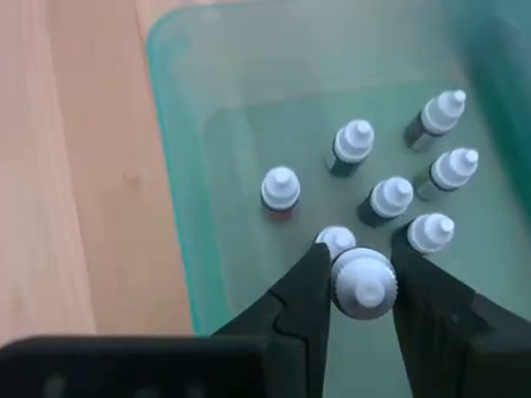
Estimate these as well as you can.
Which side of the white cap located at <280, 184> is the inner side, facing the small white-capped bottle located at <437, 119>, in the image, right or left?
right
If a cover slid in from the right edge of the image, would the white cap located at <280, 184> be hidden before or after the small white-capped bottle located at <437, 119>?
after
